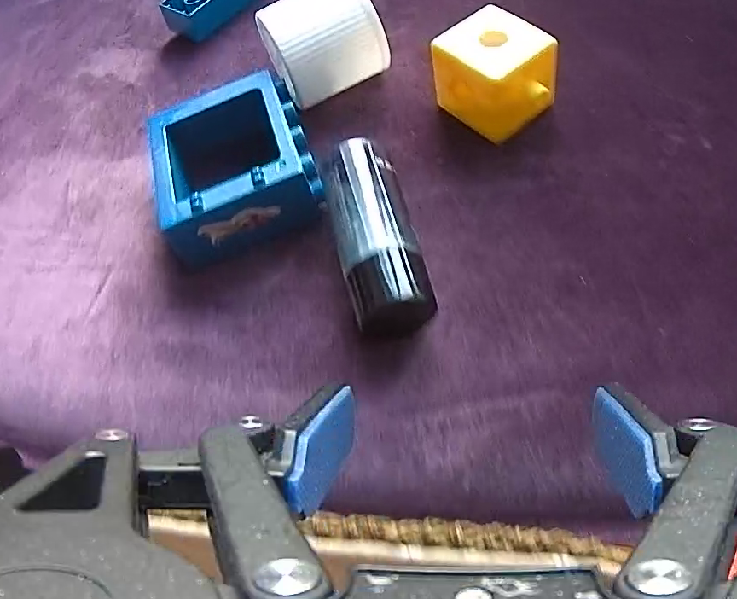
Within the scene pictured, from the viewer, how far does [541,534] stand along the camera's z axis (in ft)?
0.585

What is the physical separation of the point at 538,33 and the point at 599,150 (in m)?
0.053

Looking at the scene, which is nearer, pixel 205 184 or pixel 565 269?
pixel 565 269

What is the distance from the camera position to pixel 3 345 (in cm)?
25.4

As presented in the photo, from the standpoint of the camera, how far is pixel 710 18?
0.871ft

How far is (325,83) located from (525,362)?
0.458 feet

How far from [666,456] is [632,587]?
3.9 centimetres

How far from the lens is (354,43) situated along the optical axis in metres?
0.247

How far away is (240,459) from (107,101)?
28.4 centimetres

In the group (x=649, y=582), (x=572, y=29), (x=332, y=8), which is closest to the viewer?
(x=649, y=582)

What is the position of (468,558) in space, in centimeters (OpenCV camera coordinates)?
(2.8, 7.9, 18.0)

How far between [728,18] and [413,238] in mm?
212

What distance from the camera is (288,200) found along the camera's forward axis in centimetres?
23.0

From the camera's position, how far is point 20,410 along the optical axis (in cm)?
24.3

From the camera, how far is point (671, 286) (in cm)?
20.7

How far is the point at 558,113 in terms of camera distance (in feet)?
0.825

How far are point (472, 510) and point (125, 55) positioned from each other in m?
0.300

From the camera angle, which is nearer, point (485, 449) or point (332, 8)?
point (485, 449)

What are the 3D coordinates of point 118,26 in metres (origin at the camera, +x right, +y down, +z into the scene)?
(-0.161, -0.163, 0.349)

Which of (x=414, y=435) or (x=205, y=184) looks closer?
(x=414, y=435)

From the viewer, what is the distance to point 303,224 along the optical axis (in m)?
0.245

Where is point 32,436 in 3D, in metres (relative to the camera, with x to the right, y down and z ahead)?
(-0.144, 0.060, 0.240)

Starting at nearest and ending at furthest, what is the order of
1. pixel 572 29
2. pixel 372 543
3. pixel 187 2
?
pixel 372 543
pixel 572 29
pixel 187 2
